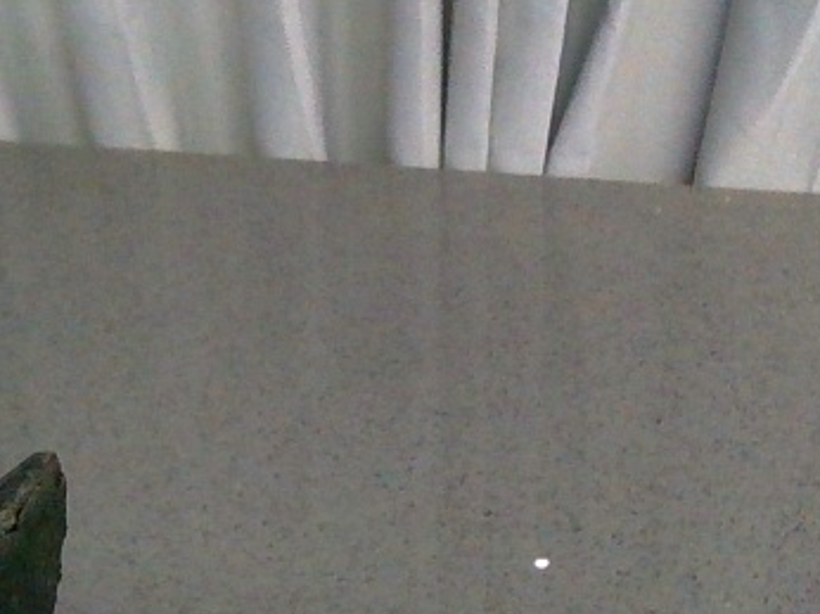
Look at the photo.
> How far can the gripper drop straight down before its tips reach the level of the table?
The tips are 23.4 centimetres up.
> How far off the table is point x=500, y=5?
It's 12.7 centimetres up.
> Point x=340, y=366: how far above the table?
Its height is 0.0 centimetres.
